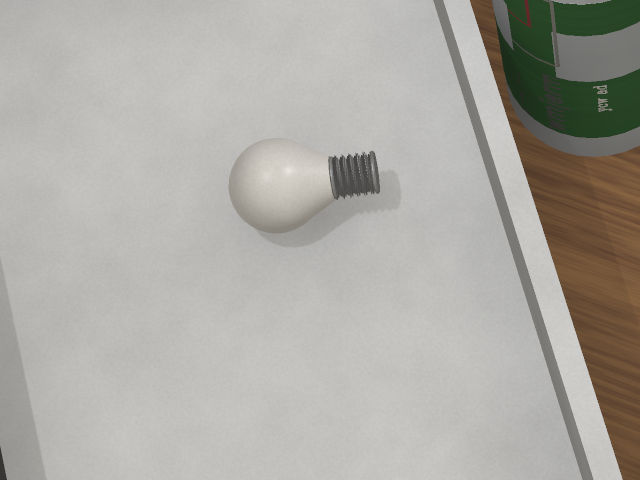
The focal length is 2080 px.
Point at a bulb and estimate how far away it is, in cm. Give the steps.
Position in the image: (294, 183)
Edges: (229, 186), (379, 186)
Span in the image = 379 - 229 = 150 px
True span ≈ 4.6 cm
Distance = focal length × true span / span in the image = 2080 × 4.6 / 150 = 63.8 cm
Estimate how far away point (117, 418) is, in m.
0.641
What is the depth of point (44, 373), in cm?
65.0
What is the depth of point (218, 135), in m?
0.670
